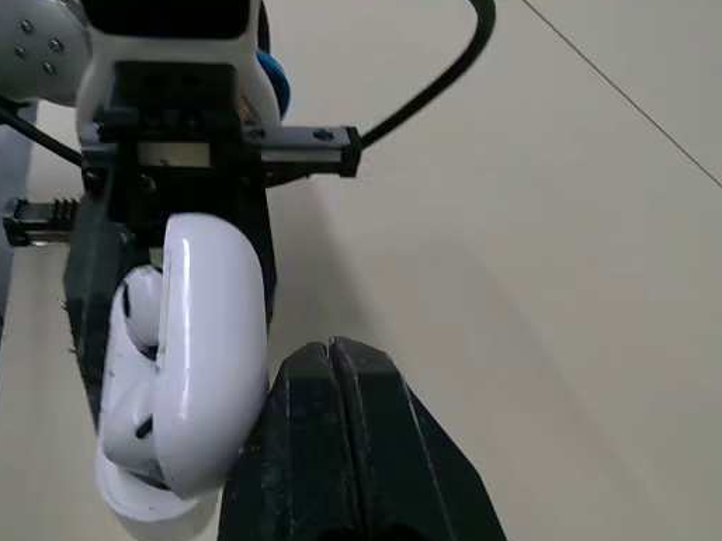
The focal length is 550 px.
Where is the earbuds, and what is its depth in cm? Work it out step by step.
Pixel: (136, 308)
Endpoints: (138, 348), (144, 266)
Size in the image = sqrt((144 - 138)**2 + (348 - 266)**2) = 82 px
True size ~ 1.4 cm
Depth = focal length * true size / size in the image = 550 * 1.4 / 82 = 9.4 cm
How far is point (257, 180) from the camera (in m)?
0.151
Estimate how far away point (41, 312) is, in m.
0.286
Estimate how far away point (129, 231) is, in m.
0.143
